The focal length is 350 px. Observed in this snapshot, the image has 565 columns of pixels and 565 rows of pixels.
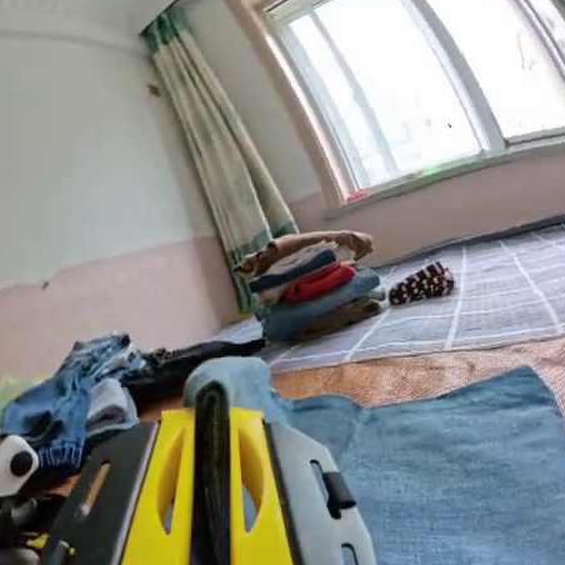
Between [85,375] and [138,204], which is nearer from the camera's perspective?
[85,375]

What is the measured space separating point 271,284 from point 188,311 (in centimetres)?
175.6

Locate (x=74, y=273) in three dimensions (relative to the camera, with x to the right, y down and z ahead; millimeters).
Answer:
(-1420, -151, 2231)

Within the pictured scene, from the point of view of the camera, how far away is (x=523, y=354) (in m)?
0.71

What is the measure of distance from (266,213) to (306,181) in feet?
1.65

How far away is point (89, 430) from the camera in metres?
0.85

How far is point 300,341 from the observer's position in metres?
1.43

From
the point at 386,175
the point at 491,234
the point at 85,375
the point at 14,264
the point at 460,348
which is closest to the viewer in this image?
the point at 460,348

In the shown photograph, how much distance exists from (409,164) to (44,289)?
337.9 centimetres

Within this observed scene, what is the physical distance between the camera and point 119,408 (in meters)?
0.94

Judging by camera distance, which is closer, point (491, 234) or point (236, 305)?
point (491, 234)

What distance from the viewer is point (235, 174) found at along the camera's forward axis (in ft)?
11.19

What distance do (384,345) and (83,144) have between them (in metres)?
2.83

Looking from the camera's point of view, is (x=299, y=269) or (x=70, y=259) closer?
(x=299, y=269)

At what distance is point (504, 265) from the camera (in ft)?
5.66

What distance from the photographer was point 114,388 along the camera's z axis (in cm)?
109.6

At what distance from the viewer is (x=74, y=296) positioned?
217.2 cm

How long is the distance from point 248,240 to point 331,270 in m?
2.04

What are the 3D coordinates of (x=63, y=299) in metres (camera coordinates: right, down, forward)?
(-1.444, 0.023, 2.096)

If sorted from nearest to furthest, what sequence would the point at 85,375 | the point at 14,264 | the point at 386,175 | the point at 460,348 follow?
the point at 460,348 → the point at 85,375 → the point at 14,264 → the point at 386,175

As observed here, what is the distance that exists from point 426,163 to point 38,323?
3.58 m

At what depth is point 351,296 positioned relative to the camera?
1.49 meters

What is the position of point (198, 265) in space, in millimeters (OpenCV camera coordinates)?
(-782, -179, 3334)
